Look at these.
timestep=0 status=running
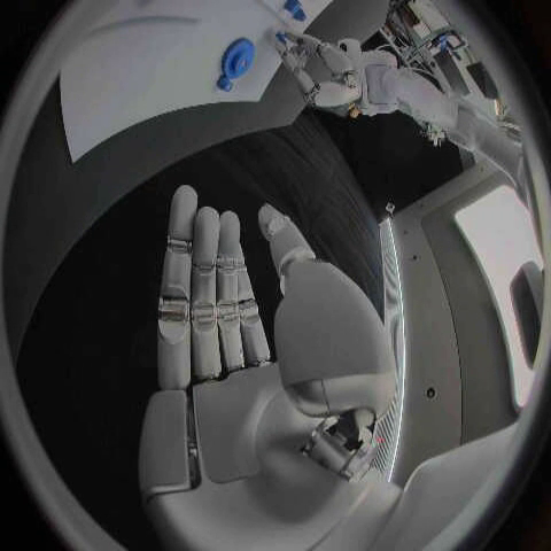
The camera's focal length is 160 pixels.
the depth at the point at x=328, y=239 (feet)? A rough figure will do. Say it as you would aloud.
four feet
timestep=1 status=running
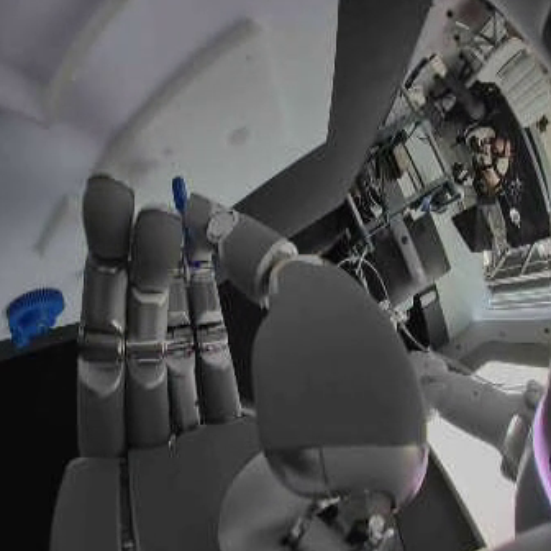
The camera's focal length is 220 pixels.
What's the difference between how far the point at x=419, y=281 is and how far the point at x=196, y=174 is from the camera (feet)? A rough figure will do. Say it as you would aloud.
three feet
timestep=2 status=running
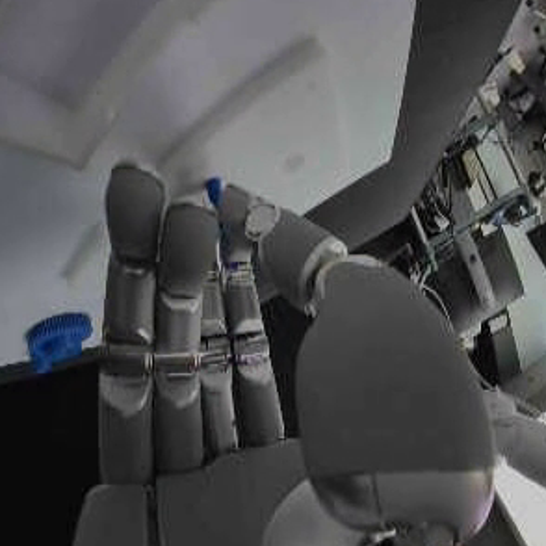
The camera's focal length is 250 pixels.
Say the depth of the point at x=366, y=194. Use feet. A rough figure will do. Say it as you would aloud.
one foot
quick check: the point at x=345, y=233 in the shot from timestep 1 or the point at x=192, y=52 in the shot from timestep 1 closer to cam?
the point at x=192, y=52 in the shot from timestep 1
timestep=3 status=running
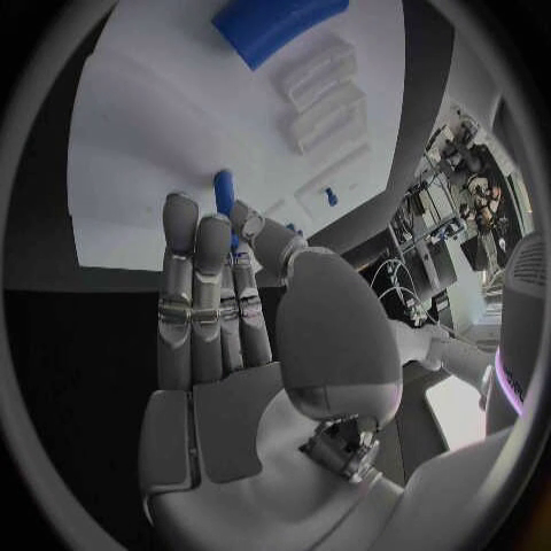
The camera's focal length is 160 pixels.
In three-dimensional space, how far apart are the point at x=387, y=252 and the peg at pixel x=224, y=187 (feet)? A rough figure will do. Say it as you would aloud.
six feet
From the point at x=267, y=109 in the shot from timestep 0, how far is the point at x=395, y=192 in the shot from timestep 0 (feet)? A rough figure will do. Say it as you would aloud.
ten feet
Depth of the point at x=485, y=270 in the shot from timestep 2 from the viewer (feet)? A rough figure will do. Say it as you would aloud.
three feet
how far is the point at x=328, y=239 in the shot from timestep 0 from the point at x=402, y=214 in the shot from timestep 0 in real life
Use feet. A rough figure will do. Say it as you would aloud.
eight feet
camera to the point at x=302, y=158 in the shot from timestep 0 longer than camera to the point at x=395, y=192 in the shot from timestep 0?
no
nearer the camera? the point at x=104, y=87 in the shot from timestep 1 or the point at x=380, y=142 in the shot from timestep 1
the point at x=104, y=87 in the shot from timestep 1
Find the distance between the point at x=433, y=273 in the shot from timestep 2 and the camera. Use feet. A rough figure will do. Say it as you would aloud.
four feet
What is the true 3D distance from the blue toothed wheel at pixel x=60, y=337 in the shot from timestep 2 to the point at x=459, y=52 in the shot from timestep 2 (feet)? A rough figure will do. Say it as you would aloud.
one foot
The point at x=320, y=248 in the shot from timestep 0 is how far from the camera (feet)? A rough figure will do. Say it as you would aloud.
three feet
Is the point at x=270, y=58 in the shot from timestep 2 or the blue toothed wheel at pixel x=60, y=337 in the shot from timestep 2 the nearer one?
the point at x=270, y=58 in the shot from timestep 2
